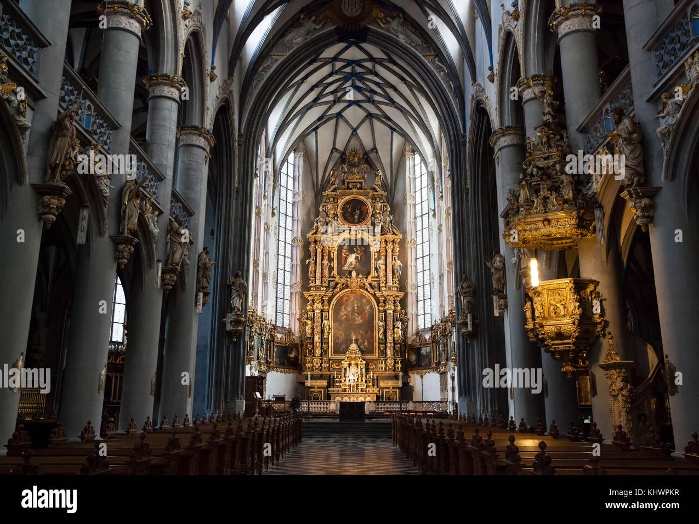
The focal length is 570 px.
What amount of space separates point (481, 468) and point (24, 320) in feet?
18.2

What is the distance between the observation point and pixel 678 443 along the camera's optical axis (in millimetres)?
6467

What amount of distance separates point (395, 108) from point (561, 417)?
892 inches

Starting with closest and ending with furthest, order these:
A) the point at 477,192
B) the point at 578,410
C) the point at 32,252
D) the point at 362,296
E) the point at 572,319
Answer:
the point at 32,252
the point at 572,319
the point at 578,410
the point at 477,192
the point at 362,296

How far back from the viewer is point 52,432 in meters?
7.76

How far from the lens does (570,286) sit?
8.64 m

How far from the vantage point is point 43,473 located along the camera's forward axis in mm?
3911

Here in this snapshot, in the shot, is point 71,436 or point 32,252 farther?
point 71,436

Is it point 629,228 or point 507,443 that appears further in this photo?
point 629,228

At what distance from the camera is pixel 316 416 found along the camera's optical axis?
1040 inches

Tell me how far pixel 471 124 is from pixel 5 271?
54.2 feet

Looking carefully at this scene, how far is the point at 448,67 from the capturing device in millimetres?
21589

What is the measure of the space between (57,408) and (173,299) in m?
6.82

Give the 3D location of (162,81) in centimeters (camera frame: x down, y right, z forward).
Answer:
(-403, -418, 1286)

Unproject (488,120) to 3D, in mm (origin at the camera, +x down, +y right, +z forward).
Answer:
(-4775, 4694, 19368)

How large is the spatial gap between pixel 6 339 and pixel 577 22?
9956mm

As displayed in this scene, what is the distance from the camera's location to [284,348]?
3119 cm

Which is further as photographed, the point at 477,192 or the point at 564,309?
the point at 477,192

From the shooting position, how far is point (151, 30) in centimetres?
1313

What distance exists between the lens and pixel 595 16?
9767mm

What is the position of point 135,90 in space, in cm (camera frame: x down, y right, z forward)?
(-604, -754, 2028)

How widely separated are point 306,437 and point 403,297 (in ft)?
50.4

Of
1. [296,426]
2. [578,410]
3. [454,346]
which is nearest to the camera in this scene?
[578,410]
